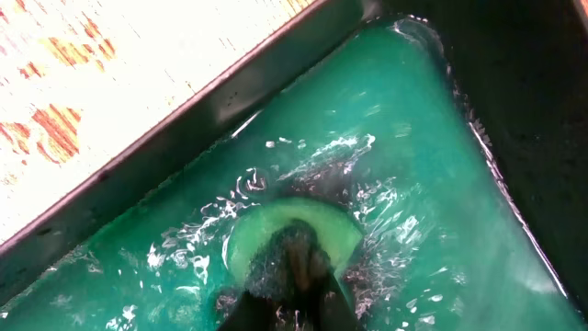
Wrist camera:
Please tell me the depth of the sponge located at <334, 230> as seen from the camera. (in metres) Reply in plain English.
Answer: From the lens, the sponge located at <334, 230> is about 0.096 metres away.
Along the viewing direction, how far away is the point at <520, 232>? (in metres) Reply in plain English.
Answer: The point at <520, 232> lies at roughly 0.115 metres from the camera.
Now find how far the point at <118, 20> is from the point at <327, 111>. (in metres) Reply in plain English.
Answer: distance from the point at <327, 111> to the point at <118, 20> is roughly 0.067 metres
